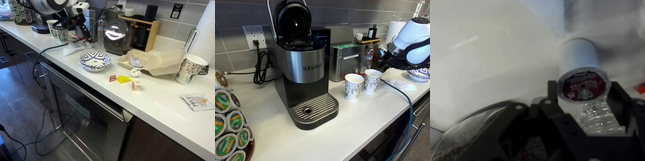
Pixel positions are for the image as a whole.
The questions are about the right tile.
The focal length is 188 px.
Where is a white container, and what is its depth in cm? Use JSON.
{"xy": [579, 54], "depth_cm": 16.5}
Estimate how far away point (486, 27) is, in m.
0.176
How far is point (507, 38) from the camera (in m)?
0.187
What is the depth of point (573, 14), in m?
0.166
